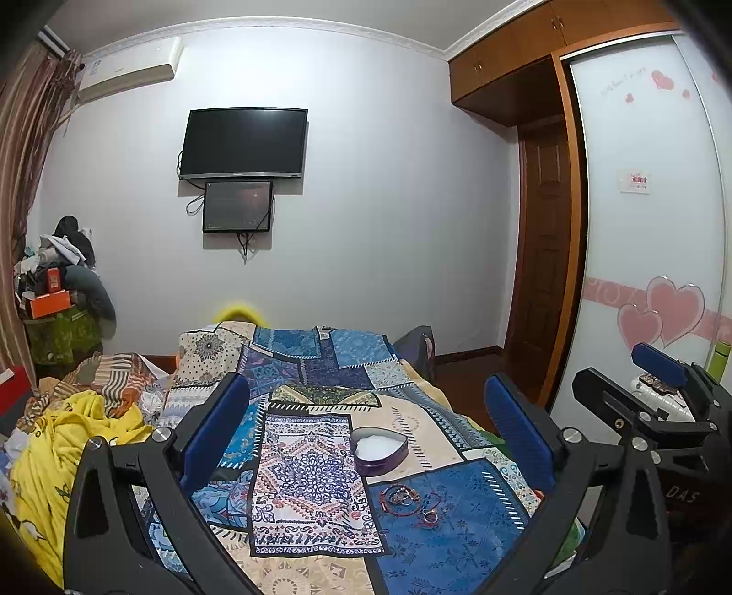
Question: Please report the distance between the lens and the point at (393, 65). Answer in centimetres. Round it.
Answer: 151

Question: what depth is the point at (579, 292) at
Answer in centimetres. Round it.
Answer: 100

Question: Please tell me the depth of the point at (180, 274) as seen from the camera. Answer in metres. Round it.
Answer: 1.38

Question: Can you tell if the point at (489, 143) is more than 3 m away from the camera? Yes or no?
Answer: no

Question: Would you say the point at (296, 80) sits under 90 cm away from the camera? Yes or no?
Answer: no

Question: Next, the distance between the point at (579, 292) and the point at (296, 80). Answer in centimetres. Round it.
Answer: 196

